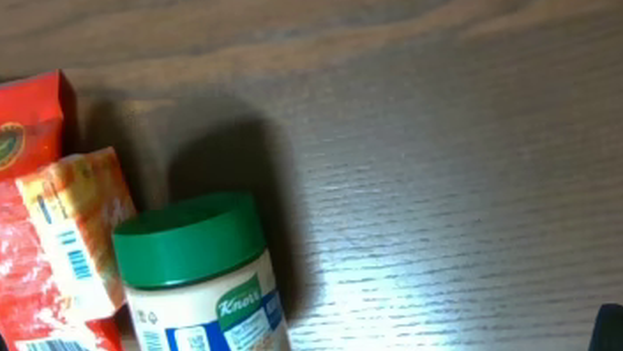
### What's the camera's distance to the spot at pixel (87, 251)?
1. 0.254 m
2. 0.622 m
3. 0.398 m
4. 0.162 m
1.

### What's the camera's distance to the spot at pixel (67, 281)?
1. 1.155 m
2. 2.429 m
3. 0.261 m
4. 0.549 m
3.

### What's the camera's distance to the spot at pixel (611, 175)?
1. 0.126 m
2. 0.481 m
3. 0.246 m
3.

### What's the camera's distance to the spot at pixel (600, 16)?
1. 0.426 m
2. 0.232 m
2.

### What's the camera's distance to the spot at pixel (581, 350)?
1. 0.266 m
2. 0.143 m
1.

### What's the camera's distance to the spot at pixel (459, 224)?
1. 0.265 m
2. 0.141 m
1.

